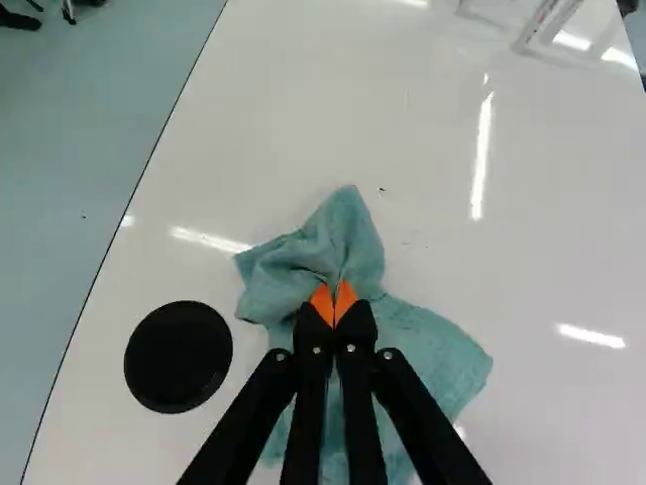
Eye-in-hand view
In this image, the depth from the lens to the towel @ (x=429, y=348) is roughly 20.3cm.
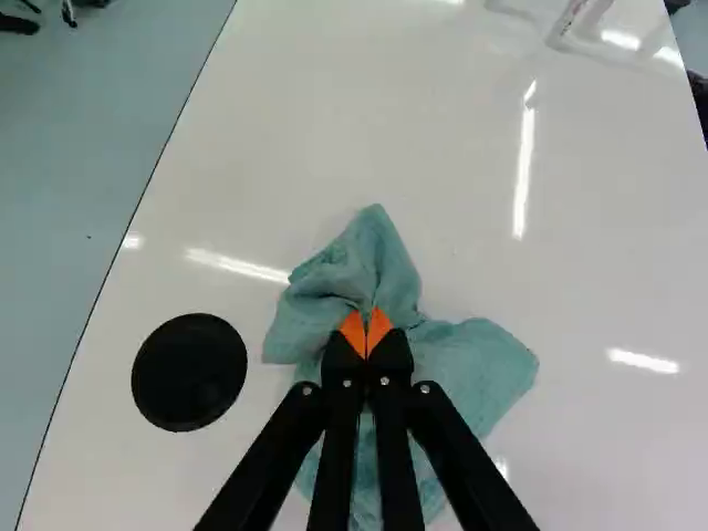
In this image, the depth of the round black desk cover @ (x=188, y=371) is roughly 20.9cm.
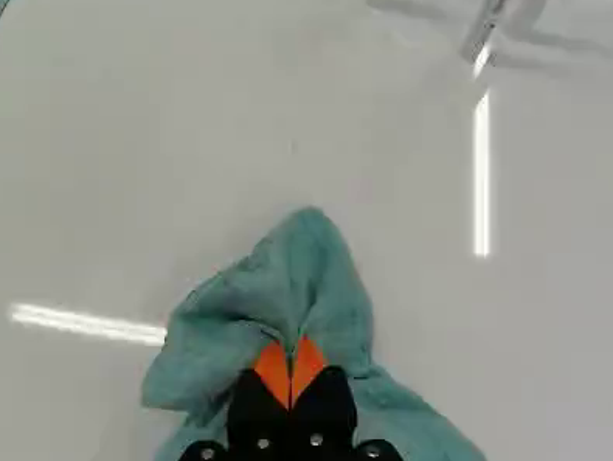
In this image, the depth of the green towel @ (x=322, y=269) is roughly 20.9cm.
